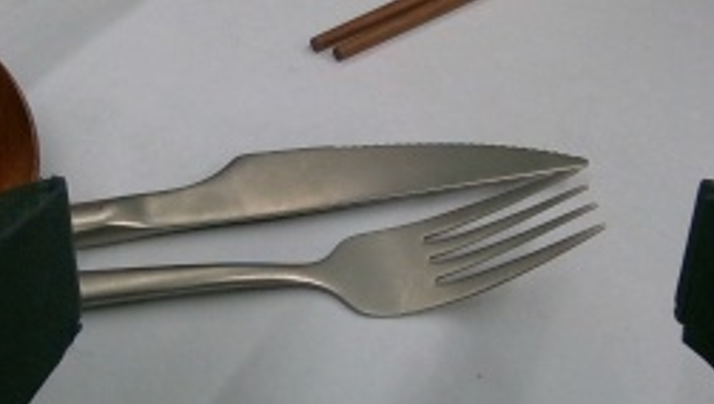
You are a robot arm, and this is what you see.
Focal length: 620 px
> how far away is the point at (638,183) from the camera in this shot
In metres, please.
0.186 m
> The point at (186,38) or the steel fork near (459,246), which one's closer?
the steel fork near (459,246)
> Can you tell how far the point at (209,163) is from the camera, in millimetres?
166 mm
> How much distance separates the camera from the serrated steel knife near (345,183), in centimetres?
16.2 cm
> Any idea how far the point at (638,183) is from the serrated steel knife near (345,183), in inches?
3.5 in
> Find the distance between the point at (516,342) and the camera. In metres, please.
0.149 m
